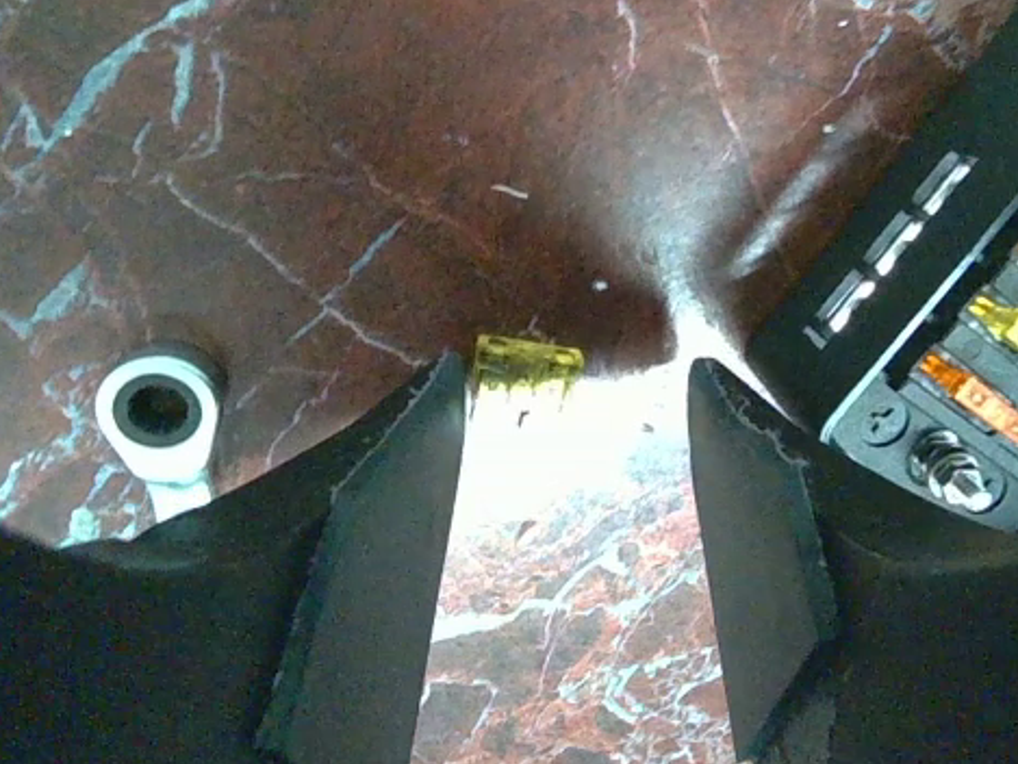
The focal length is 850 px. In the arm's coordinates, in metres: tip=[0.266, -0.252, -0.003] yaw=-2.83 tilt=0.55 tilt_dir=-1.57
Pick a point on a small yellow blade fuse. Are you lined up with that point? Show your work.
Small yellow blade fuse: pixel (1012, 326)
Where the gripper would land: (541, 360)
Offset right in the picture ≈ 0.070 m
Offset up in the picture ≈ 0.014 m
Picture right, in the arm's axes = (cos(yaw), sin(yaw)) = (cos(-2.83), sin(-2.83)) = (-0.952, -0.307)
Picture up, in the arm's axes = (-sin(yaw), cos(yaw)) = (0.307, -0.952)
Move = offset right × picture right + offset up × picture up = 0.070 × (-0.952, -0.307) + 0.014 × (0.307, -0.952) = (-0.062, -0.035) m
Target = tip + move = (0.266, -0.252) + (-0.062, -0.035) = (0.204, -0.287) m
Length of the move = √((-0.062)² + (-0.035)²) = 0.071 m
Lined up (within 0.02 m)? 0.071 ≥ 0.02, so no
